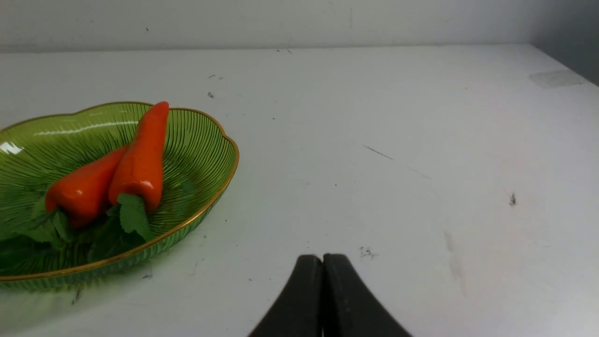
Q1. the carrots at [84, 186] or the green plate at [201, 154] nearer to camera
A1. the carrots

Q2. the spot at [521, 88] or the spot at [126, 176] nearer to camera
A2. the spot at [126, 176]

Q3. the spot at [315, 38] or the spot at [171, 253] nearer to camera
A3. the spot at [171, 253]

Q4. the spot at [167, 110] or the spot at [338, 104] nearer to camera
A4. the spot at [167, 110]

